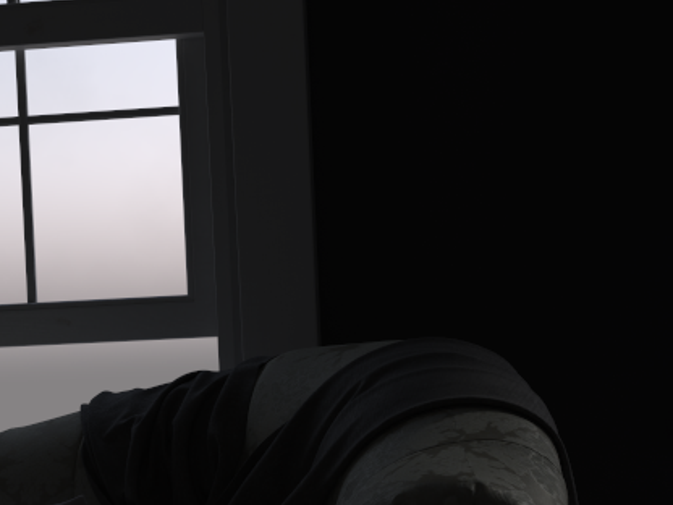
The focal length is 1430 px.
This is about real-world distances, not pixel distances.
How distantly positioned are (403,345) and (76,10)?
4.73 ft

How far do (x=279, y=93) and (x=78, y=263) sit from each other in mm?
644

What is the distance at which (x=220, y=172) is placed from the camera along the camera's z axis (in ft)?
11.3

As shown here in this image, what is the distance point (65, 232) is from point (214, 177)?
41cm

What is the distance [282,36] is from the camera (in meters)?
3.43

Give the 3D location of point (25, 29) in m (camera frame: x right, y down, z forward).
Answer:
(-0.75, -0.53, 3.49)

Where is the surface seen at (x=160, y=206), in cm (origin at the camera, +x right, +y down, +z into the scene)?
(-43, -11, 352)

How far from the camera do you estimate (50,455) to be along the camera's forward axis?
2.86 metres

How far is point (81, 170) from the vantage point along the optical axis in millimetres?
3538

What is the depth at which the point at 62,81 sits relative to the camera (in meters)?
3.56

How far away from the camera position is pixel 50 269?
3522 millimetres

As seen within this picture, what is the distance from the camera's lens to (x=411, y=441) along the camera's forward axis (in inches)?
82.0

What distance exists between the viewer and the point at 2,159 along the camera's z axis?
355cm

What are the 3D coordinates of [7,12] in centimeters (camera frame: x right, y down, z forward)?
(-79, -57, 349)

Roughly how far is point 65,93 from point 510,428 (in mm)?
1858

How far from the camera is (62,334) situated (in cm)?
348

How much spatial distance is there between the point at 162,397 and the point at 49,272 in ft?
2.67
